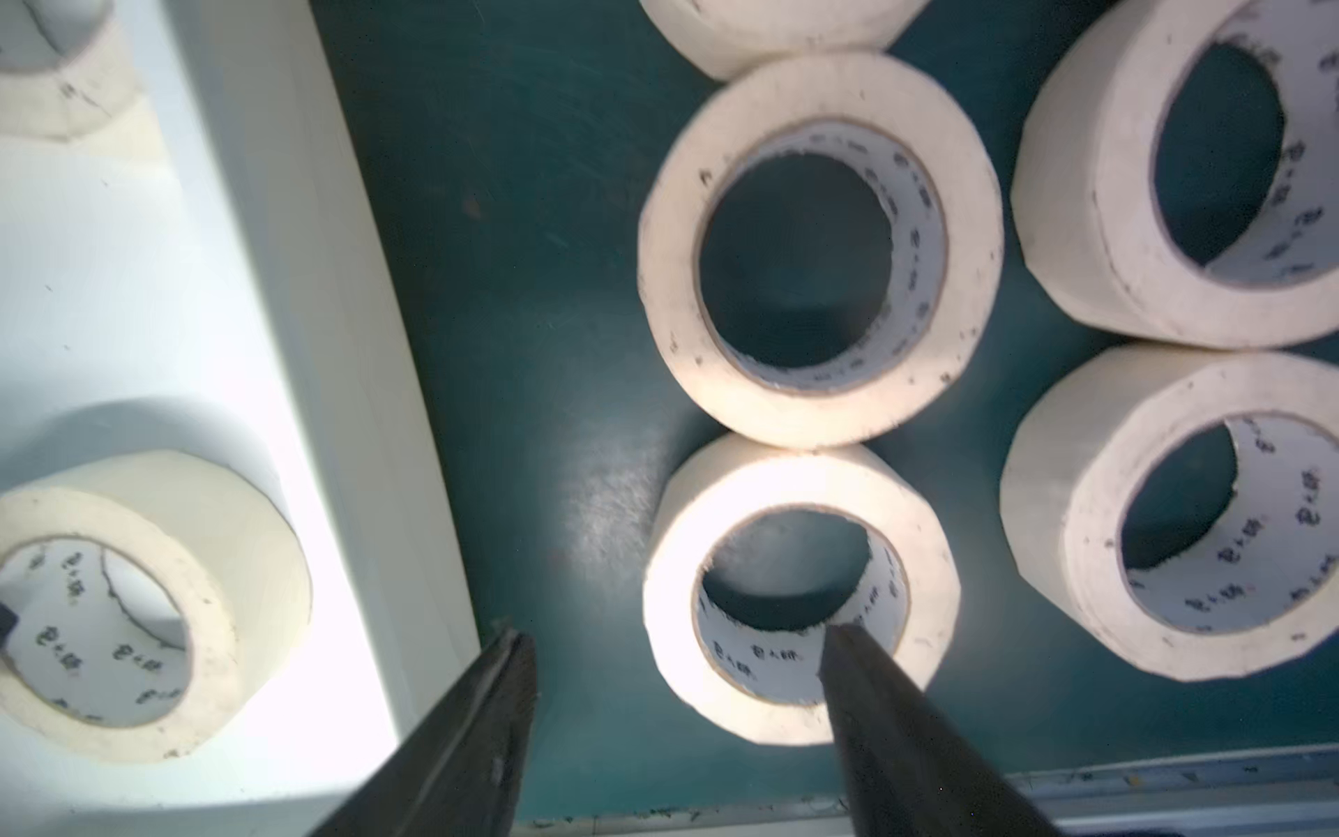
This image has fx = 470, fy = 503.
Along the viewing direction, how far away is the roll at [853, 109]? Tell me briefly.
Maybe 14 cm.
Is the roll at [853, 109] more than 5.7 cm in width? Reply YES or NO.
YES.
